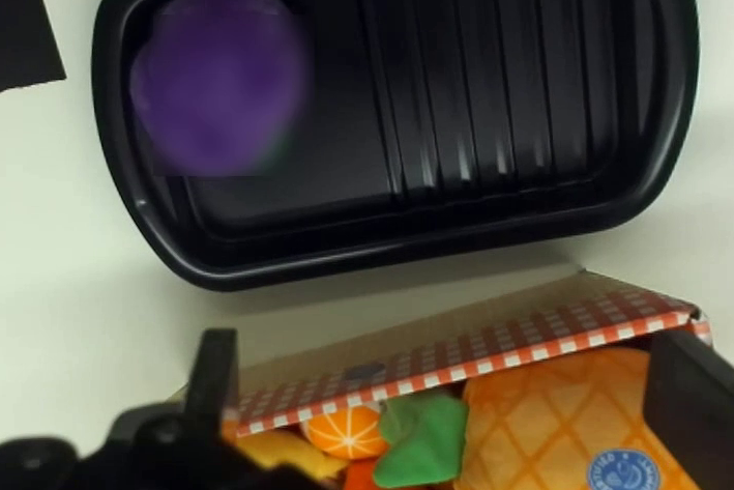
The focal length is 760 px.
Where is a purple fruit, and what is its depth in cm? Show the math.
Pixel: (221, 70)
Endpoints: (153, 35), (288, 128)
Size in pixels = sqrt((288 - 153)^2 + (128 - 35)^2) = 164 px
Actual size ≈ 6.6 cm
Distance from the camera = focal length * actual size / size in pixels = 760 * 6.6 / 164 = 30.6 cm
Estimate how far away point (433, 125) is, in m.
0.358
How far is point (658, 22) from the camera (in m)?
0.309
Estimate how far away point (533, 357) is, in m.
0.293
